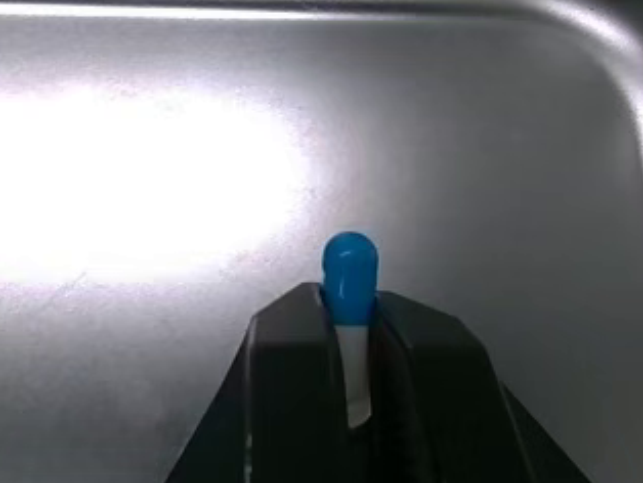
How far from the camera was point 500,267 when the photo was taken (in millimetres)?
113

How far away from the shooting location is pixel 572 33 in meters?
0.125

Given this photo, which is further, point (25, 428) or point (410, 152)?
point (410, 152)

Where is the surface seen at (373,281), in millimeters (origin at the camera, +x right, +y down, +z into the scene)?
(6, 5, 97)

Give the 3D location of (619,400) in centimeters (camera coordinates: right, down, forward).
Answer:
(3.9, 2.1, 10.7)

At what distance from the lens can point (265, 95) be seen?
0.118m

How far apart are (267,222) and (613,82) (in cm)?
5.8

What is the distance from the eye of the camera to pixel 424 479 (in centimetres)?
6.8

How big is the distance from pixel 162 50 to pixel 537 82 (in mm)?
56

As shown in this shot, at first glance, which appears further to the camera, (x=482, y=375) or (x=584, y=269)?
(x=584, y=269)

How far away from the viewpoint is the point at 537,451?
0.072 m

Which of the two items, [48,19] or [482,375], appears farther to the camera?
[48,19]

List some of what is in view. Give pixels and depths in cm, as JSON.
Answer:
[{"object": "blue-white capsule", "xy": [349, 265], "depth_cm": 9.6}]

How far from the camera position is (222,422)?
0.073 meters

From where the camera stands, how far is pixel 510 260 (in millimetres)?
113

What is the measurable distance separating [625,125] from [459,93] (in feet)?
0.085

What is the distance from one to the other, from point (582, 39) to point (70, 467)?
0.097 meters

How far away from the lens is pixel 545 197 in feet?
0.389
